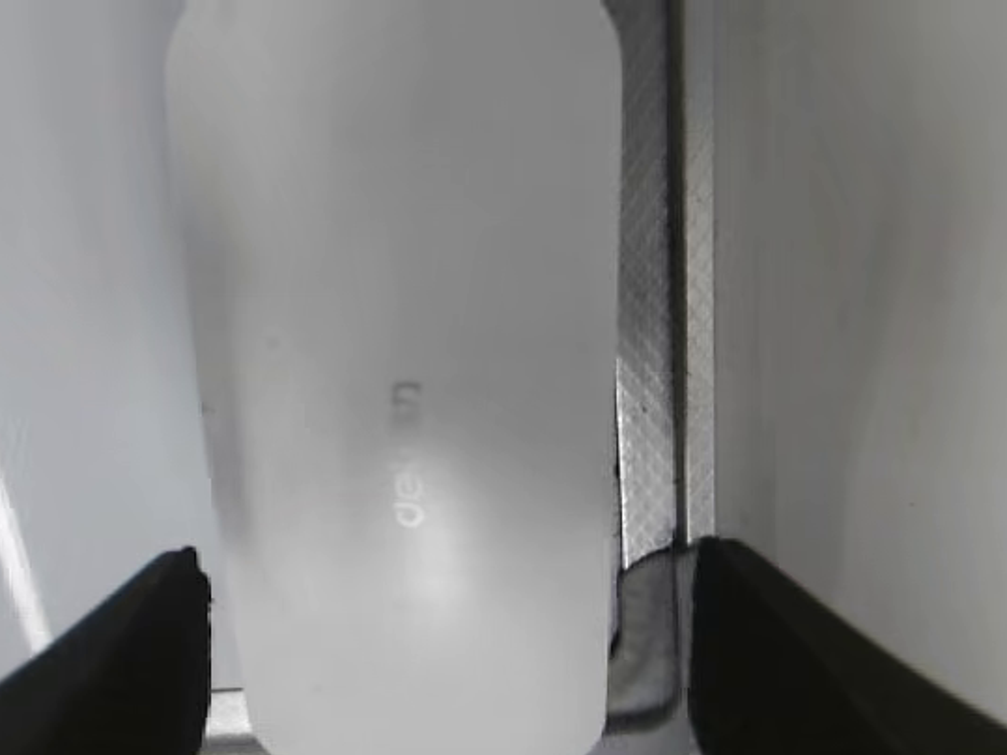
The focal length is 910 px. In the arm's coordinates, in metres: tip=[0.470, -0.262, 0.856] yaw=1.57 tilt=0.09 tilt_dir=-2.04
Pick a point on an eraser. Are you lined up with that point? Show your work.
Eraser: pixel (395, 374)
Spot straight below the gripper: (454, 523)
Offset right in the picture ~ -0.009 m
Offset up in the picture ~ 0.024 m
Picture right, in the arm's axes = (cos(yaw), sin(yaw)) = (cos(1.57), sin(1.57)) = (0.001, 1.000)
Picture up, in the arm's axes = (-sin(yaw), cos(yaw)) = (-1.000, 0.001)
Move = offset right * picture right + offset up * picture up = -0.009 * (0.001, 1.000) + 0.024 * (-1.000, 0.001) = (-0.024, -0.009) m
New position = tip + move = (0.470, -0.262) + (-0.024, -0.009) = (0.446, -0.271) m
Length of the move = sqrt((-0.024)**2 + (-0.009)**2) = 0.026 m
Lined up (within 0.02 m)? 0.026 >= 0.02, so no
